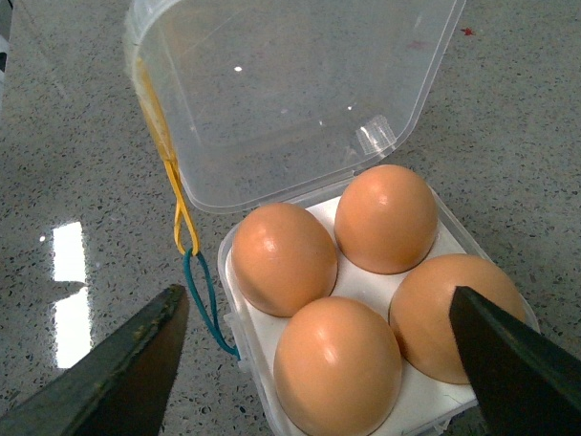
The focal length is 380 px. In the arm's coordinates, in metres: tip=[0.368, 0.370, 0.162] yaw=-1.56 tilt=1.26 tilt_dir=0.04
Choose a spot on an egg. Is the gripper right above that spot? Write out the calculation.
Egg: pixel (337, 364)
Where the gripper would land: (312, 328)
Gap right in the picture ≈ 0.007 m
Gap up in the picture ≈ -0.010 m
Picture right, in the arm's axes = (cos(yaw), sin(yaw)) = (cos(-1.56), sin(-1.56)) = (0.011, -1.000)
Picture up, in the arm's axes = (-sin(yaw), cos(yaw)) = (1.000, 0.011)
Move = gap right × picture right + gap up × picture up = 0.007 × (0.011, -1.000) + (-0.010) × (1.000, 0.011) = (-0.010, -0.007) m
New position = tip + move = (0.368, 0.370) + (-0.010, -0.007) = (0.358, 0.363) m
Length of the move = √((-0.010)² + (-0.007)²) = 0.012 m
Lined up (within 0.02 m)? 0.012 < 0.02, so yes
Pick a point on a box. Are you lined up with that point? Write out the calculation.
Box: pixel (362, 282)
Where the gripper would land: (312, 328)
Gap right in the picture ≈ 0.020 m
Gap up in the picture ≈ 0.031 m
Picture right, in the arm's axes = (cos(yaw), sin(yaw)) = (cos(-1.56), sin(-1.56)) = (0.011, -1.000)
Picture up, in the arm's axes = (-sin(yaw), cos(yaw)) = (1.000, 0.011)
Move = gap right × picture right + gap up × picture up = 0.020 × (0.011, -1.000) + 0.031 × (1.000, 0.011) = (0.031, -0.020) m
New position = tip + move = (0.368, 0.370) + (0.031, -0.020) = (0.399, 0.350) m
Length of the move = √(0.031² + (-0.020)²) = 0.037 m
Lined up (within 0.02 m)? 0.037 ≥ 0.02, so no
